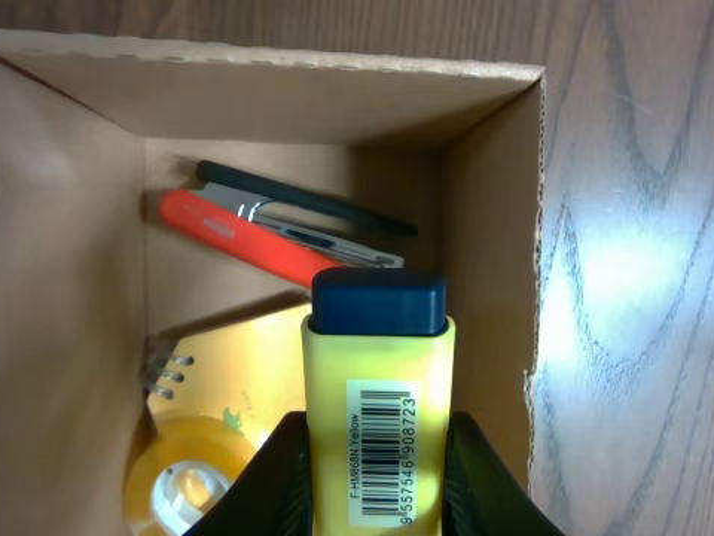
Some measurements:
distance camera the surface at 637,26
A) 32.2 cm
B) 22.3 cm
B)
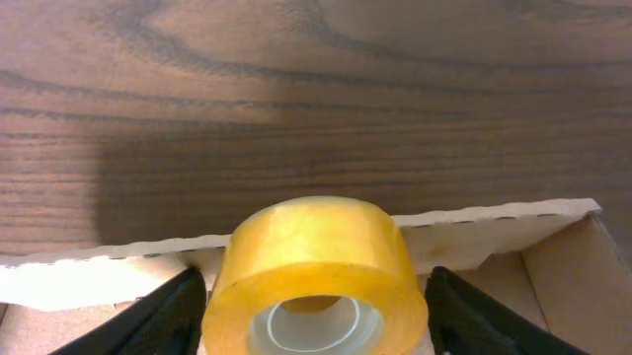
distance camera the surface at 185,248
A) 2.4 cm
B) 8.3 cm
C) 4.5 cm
B)
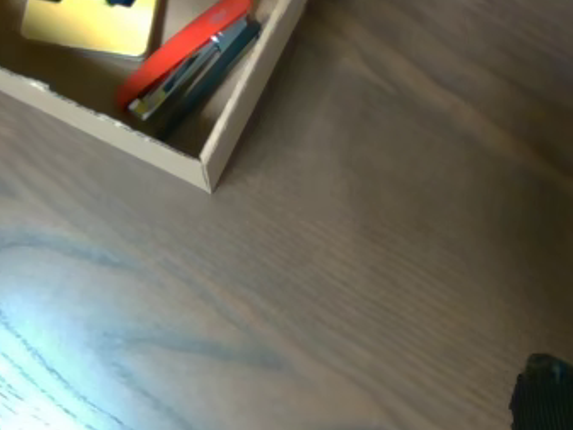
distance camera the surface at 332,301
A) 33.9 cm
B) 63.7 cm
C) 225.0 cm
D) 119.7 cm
A)
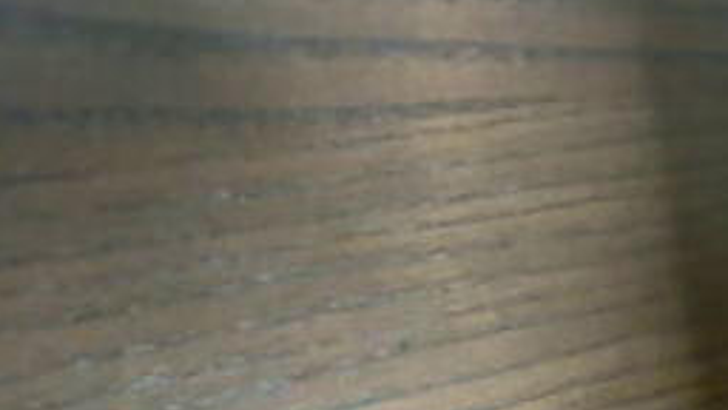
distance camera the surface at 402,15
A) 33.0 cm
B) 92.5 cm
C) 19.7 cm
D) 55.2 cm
C)
